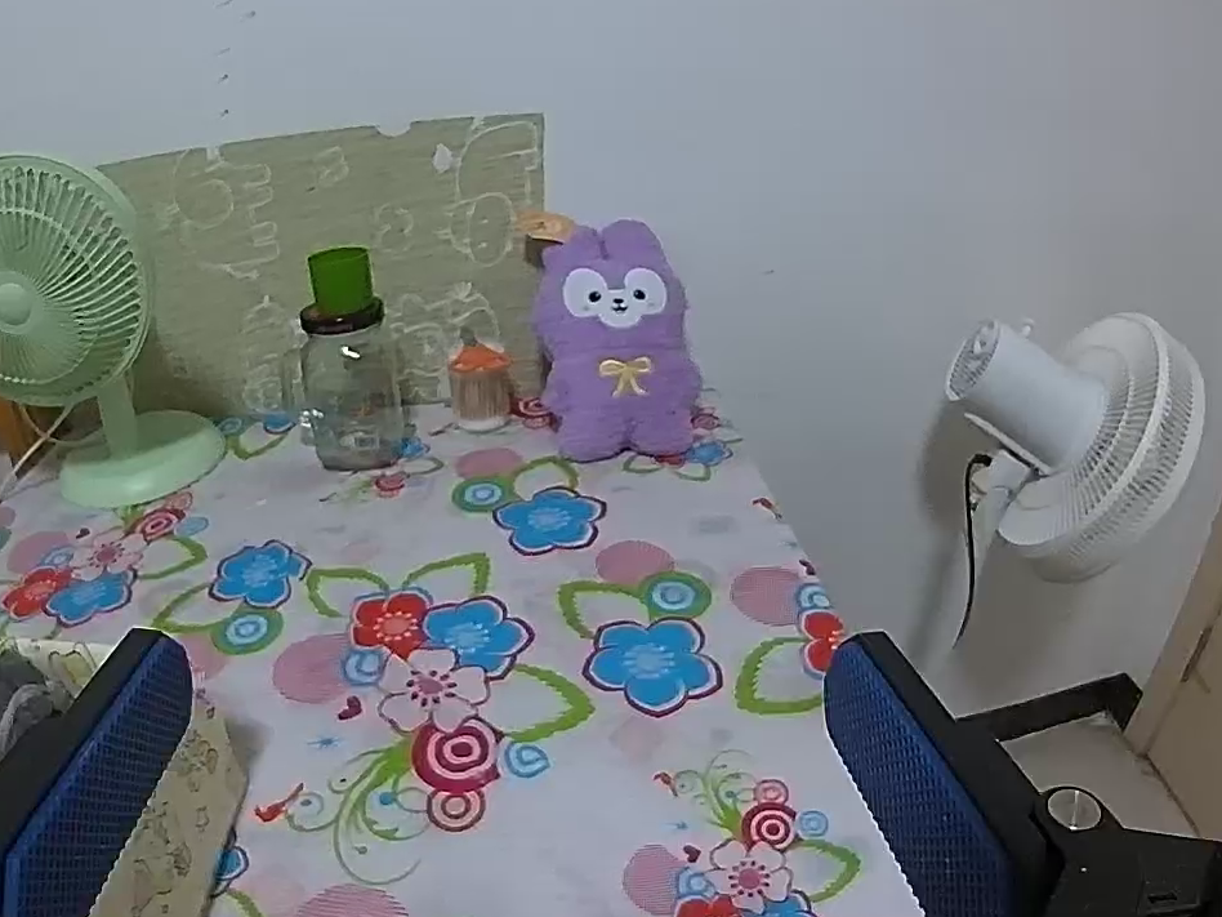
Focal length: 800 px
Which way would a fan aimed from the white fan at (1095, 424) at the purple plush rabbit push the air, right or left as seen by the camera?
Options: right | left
left

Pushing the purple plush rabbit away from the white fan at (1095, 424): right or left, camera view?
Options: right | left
left

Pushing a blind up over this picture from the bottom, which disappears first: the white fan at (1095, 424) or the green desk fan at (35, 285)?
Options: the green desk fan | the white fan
the white fan

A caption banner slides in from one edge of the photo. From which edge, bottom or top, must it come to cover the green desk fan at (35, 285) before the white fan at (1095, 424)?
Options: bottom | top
top

